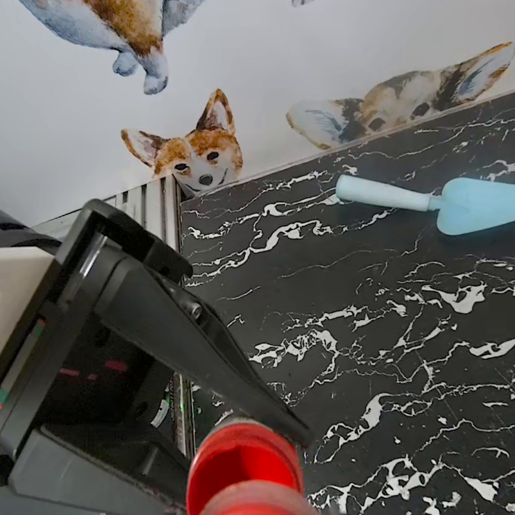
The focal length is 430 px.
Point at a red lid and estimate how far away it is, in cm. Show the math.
Position in the image: (243, 451)
Endpoints: (188, 481), (295, 450)
Span in pixels = sqrt((295 - 188)^2 + (481 - 450)^2) = 111 px
True span: about 3.1 cm
Distance = focal length * true span / span in pixels = 430 * 3.1 / 111 = 12.0 cm
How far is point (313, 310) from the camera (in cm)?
45.9
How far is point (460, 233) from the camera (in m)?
0.445
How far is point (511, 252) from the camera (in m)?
0.429
